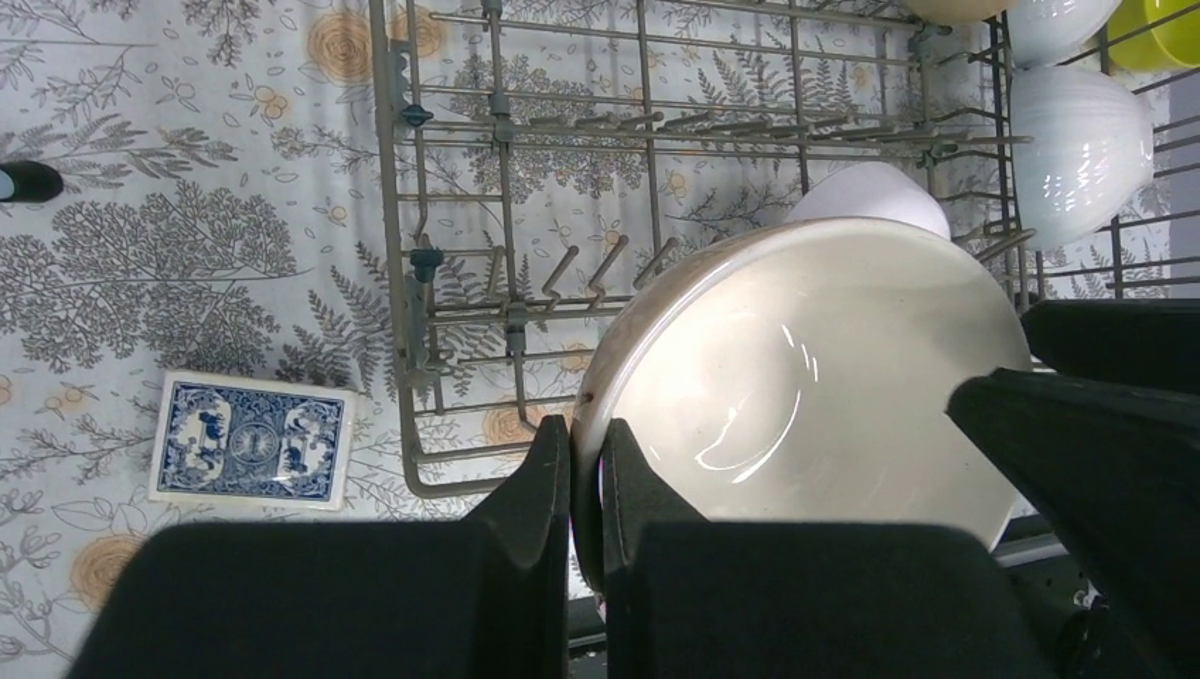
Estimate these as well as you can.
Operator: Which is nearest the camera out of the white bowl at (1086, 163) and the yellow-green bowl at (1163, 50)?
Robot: The white bowl.
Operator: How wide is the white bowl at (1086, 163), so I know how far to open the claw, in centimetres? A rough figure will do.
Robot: 9 centimetres.
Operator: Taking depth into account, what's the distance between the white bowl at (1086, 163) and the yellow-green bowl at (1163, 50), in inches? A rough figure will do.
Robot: 10 inches.
